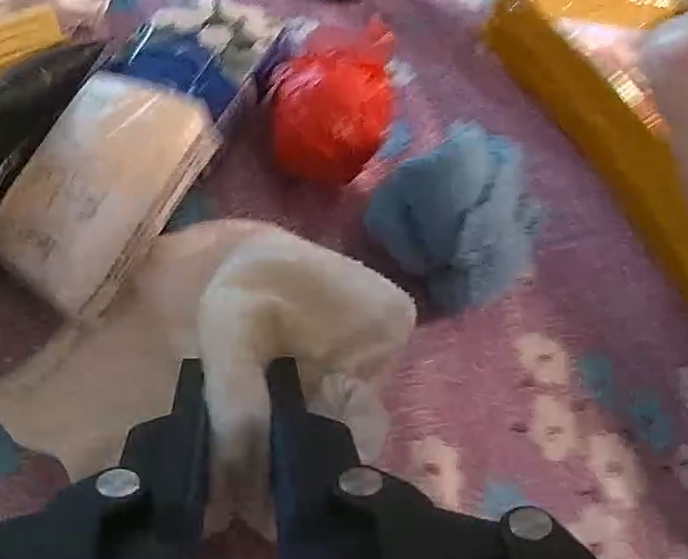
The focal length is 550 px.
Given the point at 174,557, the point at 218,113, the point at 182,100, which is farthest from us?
the point at 218,113

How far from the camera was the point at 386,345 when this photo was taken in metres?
0.138

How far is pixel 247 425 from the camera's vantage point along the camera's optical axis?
106 millimetres

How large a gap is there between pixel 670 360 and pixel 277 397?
0.168 meters

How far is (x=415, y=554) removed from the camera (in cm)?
6.7

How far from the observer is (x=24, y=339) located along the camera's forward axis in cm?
13.7

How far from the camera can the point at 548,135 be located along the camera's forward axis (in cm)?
25.1

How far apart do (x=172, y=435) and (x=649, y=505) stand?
159 mm

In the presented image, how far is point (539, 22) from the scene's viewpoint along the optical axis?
0.244 meters

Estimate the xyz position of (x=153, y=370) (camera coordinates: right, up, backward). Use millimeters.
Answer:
(-49, -25, -137)

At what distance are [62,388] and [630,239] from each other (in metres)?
0.228

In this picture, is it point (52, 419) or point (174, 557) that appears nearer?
point (174, 557)

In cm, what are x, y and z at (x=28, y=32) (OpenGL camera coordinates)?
(-12.0, 9.6, -17.1)

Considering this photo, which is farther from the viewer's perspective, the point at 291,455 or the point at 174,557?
the point at 291,455

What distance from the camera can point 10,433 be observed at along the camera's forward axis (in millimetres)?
122

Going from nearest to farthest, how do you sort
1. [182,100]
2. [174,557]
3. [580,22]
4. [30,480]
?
[174,557] < [30,480] < [182,100] < [580,22]

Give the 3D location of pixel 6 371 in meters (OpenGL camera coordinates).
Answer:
(-0.092, -0.028, -0.131)

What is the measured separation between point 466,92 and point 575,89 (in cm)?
5.5

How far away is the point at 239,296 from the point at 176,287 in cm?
2.8

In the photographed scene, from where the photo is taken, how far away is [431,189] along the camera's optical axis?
0.151m

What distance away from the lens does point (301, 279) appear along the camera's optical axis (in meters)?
0.133

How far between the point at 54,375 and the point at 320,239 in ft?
0.306

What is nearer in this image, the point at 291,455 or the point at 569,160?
the point at 291,455
